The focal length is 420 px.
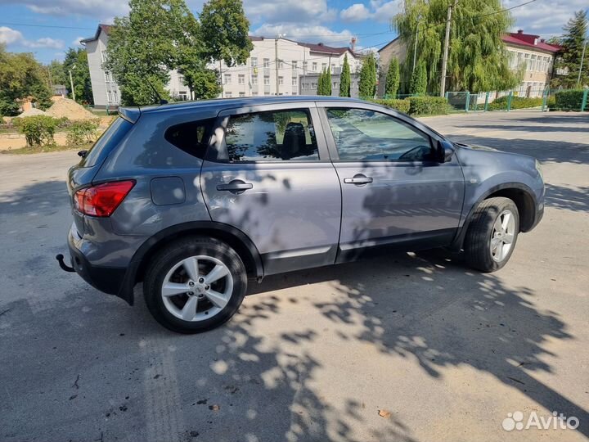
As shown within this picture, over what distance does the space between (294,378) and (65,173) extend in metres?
9.48

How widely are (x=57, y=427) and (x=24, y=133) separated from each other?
1563 cm

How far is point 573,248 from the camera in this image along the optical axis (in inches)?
194

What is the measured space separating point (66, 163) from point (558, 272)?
11.9m

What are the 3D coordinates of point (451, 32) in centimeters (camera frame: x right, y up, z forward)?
(1362, 1631, 3606)

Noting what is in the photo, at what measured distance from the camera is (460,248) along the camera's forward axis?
4.15m

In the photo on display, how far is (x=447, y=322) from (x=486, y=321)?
0.32 meters

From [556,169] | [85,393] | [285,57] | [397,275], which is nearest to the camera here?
[85,393]

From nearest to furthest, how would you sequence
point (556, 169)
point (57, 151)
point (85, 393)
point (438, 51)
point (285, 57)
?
point (85, 393)
point (556, 169)
point (57, 151)
point (438, 51)
point (285, 57)

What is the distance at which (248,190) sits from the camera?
3.08 meters

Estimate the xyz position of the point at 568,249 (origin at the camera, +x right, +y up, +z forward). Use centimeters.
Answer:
(322, -33, 490)

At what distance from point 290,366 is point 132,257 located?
1.33 m

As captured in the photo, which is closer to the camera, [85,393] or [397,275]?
[85,393]

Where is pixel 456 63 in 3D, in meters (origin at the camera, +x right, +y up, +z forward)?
(14.30, 13.94, 36.91)

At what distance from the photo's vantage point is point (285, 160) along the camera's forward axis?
330cm

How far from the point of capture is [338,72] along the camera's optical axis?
6912 cm

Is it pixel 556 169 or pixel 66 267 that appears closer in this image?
pixel 66 267

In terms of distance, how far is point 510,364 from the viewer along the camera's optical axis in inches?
111

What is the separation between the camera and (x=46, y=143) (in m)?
15.1

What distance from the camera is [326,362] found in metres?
2.88

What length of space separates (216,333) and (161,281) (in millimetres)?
611

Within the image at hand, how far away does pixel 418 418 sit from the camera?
2.37 metres
